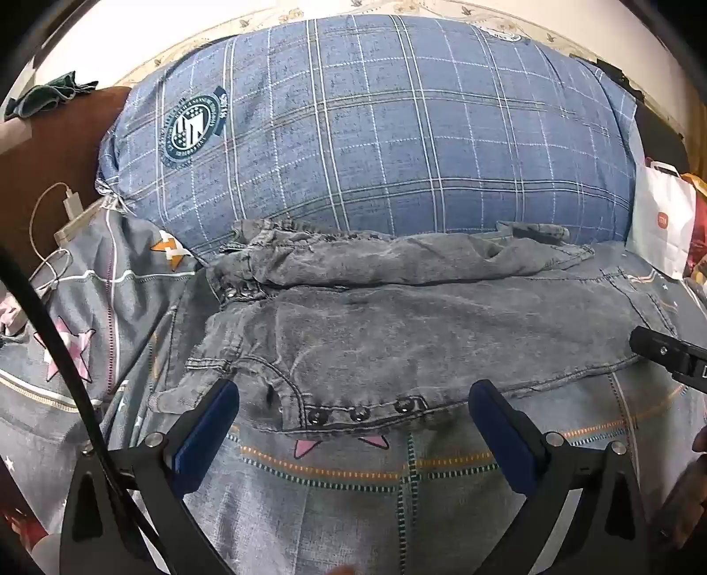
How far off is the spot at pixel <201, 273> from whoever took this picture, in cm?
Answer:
That's 34.1 cm.
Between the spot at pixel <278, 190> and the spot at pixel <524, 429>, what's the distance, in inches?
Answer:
It comes to 16.9 in.
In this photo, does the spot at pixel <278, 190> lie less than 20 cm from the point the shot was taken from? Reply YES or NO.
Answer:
NO
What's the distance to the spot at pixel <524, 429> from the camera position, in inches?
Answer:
The spot at pixel <524, 429> sits about 2.7 in away.
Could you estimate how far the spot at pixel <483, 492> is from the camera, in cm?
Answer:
Its depth is about 13.6 cm.
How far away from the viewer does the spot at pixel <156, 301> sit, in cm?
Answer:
About 34.2 cm.
